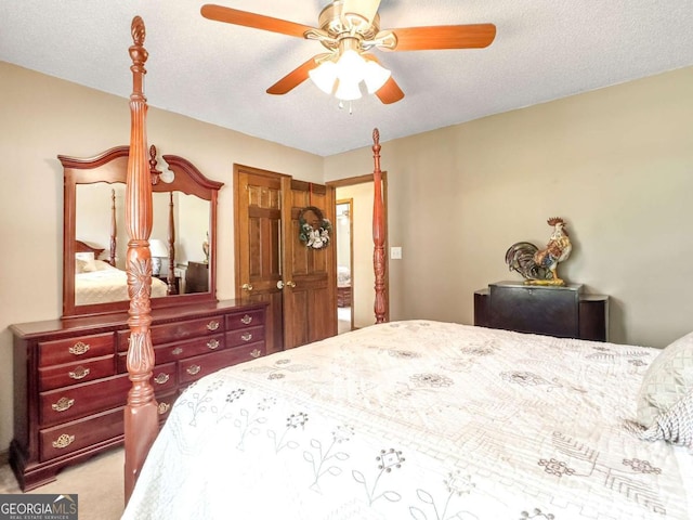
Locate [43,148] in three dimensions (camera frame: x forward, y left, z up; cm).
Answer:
(228, 194, 71)

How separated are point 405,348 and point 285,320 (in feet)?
7.18

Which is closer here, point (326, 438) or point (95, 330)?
point (326, 438)

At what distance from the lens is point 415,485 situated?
0.74 meters

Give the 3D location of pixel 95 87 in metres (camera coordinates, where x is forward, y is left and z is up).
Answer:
(2.47, 1.74, 1.20)

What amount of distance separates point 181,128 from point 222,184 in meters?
0.55

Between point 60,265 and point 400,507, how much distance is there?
2612 mm

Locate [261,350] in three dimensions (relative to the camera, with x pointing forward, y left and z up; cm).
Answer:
(297, 71, -76)

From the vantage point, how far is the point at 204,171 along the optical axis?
3.17 m

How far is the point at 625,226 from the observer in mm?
2527

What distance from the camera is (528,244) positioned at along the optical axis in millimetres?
2865

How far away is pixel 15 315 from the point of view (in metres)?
2.16

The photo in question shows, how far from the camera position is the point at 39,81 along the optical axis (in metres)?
2.26

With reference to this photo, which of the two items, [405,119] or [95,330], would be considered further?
[405,119]

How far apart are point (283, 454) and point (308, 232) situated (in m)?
3.00

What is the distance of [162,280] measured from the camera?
114 inches

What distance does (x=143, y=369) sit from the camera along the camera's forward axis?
136cm

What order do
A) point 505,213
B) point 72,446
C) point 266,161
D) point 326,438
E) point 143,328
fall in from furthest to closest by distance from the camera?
point 266,161, point 505,213, point 72,446, point 143,328, point 326,438

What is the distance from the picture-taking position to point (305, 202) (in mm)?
3967

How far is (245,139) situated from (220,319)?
1.80 metres

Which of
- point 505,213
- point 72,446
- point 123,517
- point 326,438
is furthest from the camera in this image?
point 505,213

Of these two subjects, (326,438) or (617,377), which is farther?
(617,377)

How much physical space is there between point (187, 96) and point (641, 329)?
365cm
